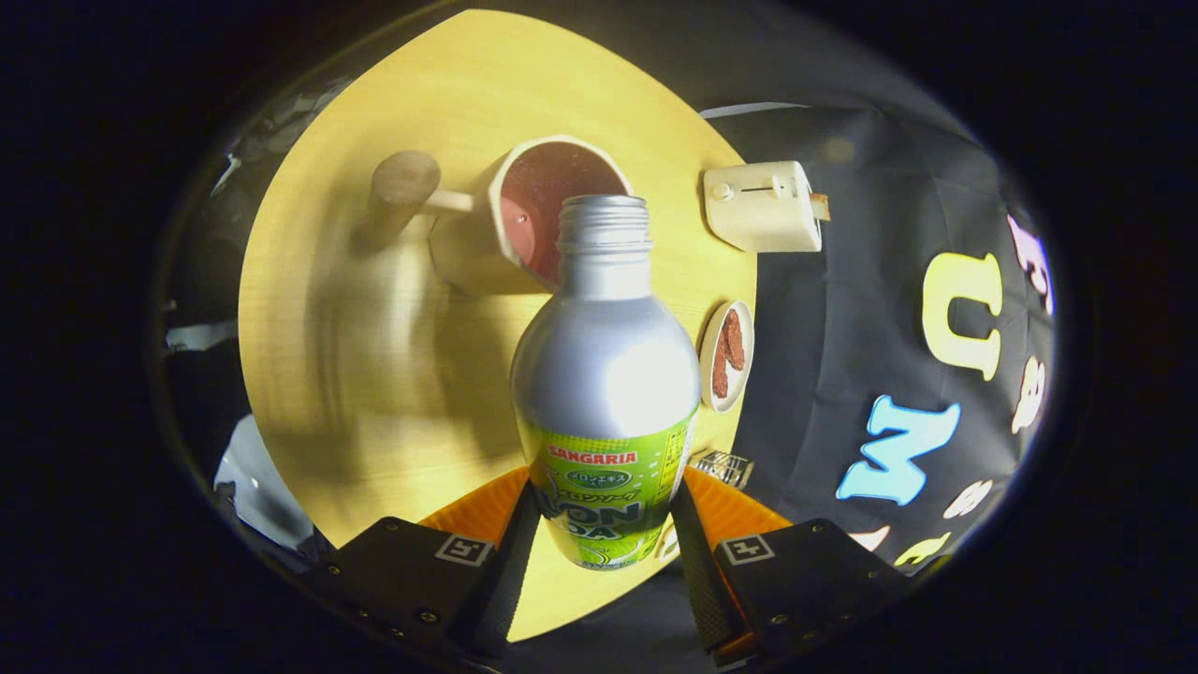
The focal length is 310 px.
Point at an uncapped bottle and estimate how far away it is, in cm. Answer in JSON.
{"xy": [604, 374], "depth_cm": 7.9}
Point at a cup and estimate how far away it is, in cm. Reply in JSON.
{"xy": [525, 219], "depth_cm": 21.3}
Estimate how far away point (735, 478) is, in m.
0.432
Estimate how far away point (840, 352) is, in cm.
55.9
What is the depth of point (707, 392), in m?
0.418
